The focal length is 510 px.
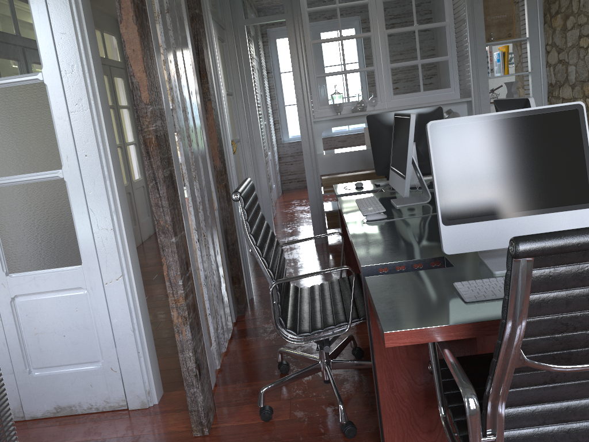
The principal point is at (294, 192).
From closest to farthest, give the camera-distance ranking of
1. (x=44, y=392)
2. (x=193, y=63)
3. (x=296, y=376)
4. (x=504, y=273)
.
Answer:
1. (x=504, y=273)
2. (x=296, y=376)
3. (x=44, y=392)
4. (x=193, y=63)

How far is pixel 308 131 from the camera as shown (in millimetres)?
4800

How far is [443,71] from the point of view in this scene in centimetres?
505

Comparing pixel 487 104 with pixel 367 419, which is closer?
pixel 367 419

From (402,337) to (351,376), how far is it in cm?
133

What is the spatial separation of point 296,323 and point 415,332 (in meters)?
0.93

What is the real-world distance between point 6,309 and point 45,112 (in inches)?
37.4

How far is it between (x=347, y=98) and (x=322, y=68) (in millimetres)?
390

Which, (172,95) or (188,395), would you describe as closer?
(188,395)

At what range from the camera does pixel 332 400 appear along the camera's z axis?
7.56 feet

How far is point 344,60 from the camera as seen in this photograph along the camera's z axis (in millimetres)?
5036

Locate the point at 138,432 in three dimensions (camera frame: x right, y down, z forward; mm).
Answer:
(-693, 1065, 2261)

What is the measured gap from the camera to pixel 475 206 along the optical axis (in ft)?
5.16

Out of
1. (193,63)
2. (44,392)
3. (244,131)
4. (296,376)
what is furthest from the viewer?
(244,131)

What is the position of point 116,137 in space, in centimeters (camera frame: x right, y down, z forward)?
(-303, -93, 867)

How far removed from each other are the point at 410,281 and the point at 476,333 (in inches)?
13.5

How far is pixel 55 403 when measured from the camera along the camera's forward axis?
8.09 ft

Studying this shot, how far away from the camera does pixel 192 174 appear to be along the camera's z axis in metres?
2.65

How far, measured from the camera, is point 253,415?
89.3 inches

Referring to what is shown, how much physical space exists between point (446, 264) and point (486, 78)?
3424 mm

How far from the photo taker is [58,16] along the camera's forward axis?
2161mm

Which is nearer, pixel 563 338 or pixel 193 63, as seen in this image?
pixel 563 338

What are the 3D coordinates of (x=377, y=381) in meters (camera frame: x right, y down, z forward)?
(0.28, 0.63, 1.71)
